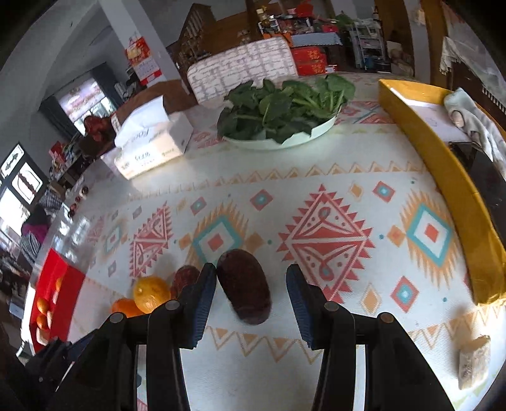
Question: Can you estimate how wide the dark brown fruit at 241,276 actually is? Give it in cm. Leave out the unit.
Answer: 2.5

Question: Along the viewing direction, how far away is the dark brown fruit at 241,276? Give it in cm. Leave out the unit.
Answer: 10.8

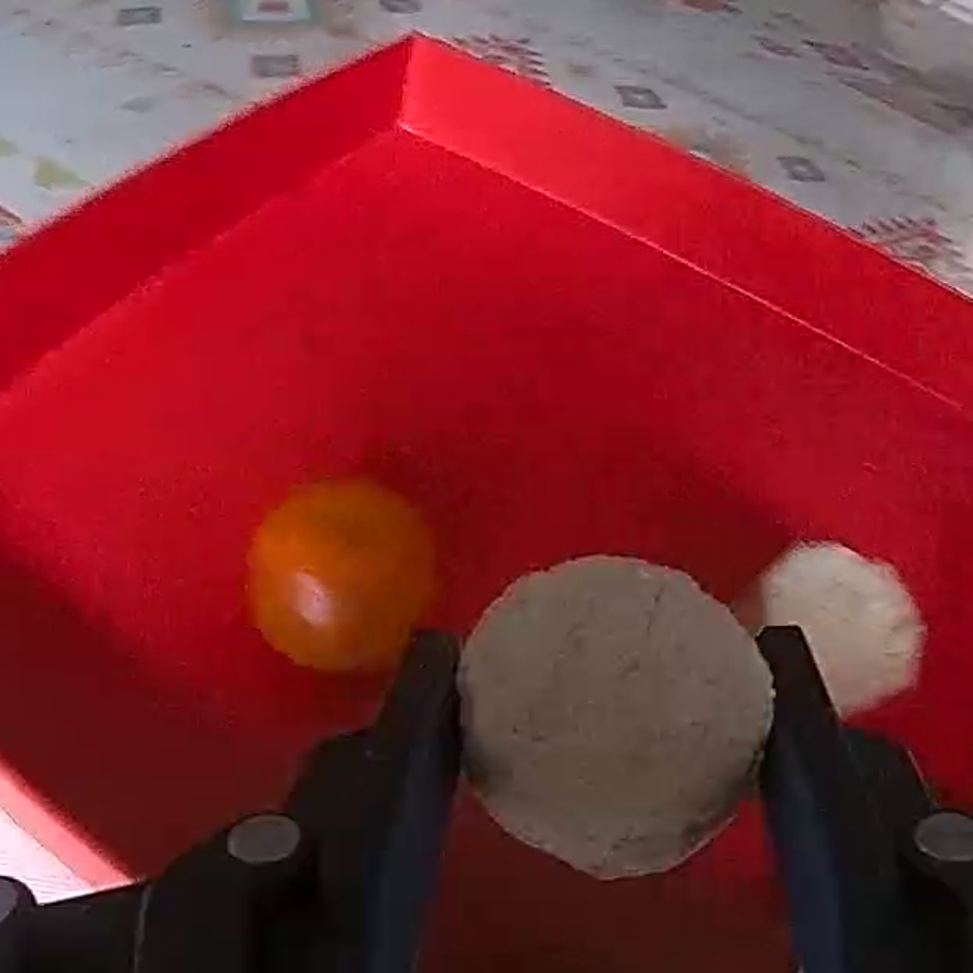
Question: Can you estimate how wide the orange at 340,560 actually is? Give it in cm. Leave out the unit.
Answer: 3.1

Question: Along the viewing direction, how far away is the orange at 340,560? Give it in cm. Leave out the unit.
Answer: 14.8

